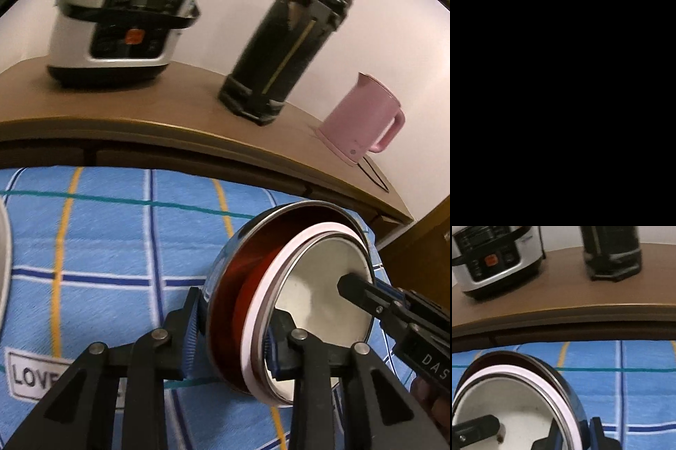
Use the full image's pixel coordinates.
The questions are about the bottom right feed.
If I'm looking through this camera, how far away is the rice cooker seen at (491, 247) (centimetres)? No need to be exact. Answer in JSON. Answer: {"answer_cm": 33}
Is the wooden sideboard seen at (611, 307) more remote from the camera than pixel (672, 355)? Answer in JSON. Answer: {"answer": true}
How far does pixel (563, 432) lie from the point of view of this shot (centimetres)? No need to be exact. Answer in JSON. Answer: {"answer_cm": 10}
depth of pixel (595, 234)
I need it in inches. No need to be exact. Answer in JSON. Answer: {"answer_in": 11}
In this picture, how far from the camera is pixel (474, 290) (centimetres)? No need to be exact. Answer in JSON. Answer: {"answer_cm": 38}
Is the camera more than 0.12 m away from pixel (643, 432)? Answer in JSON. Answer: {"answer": true}
